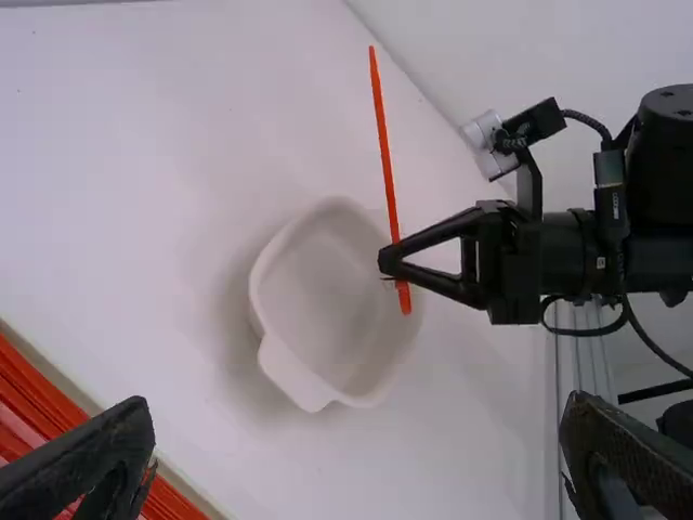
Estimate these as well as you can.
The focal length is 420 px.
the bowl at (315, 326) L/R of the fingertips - left
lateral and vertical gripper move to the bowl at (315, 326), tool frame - 1.4 inches left, then 5.2 inches down
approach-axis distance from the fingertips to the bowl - 9.0 inches
